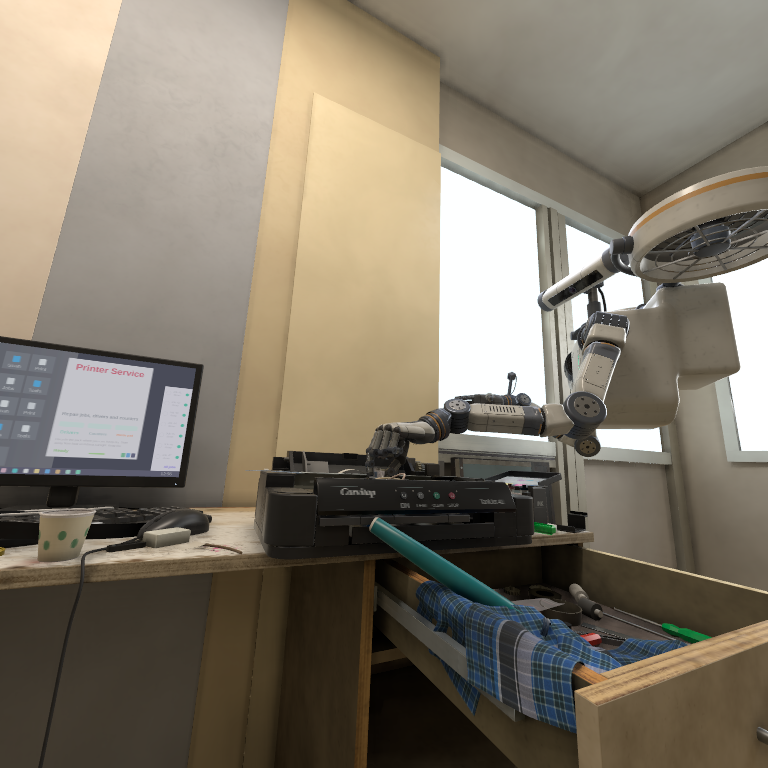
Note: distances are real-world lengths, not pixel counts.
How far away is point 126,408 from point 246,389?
274mm

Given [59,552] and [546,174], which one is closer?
[59,552]

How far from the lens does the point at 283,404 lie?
3.273ft

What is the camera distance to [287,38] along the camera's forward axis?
4.027 feet

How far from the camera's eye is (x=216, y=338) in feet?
3.130

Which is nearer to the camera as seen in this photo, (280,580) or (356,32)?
(280,580)

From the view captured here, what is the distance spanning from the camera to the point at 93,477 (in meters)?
0.715

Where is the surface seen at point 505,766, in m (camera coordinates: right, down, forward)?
(0.228, 0.719, 0.676)

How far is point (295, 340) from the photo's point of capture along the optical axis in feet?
3.429

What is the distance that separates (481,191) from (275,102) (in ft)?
3.091

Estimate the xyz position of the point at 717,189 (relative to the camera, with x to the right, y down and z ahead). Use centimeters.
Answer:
(60.4, -35.2, 65.2)

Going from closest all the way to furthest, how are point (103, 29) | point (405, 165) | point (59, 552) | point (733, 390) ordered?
point (59, 552) < point (103, 29) < point (405, 165) < point (733, 390)

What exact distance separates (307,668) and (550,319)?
5.110 ft

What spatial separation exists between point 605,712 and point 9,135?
1.416 meters

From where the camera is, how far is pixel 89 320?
839 mm

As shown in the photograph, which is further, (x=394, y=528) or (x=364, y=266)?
(x=364, y=266)

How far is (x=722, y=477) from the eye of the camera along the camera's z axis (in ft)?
5.745

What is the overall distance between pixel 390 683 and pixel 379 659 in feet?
1.691

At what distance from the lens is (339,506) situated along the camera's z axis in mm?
481

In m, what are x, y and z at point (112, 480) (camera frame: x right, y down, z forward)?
(-0.549, 0.195, 0.728)

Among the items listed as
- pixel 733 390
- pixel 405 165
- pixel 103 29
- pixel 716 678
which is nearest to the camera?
pixel 716 678

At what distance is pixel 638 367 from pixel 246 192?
1.181 meters

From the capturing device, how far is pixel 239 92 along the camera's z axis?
3.639 ft
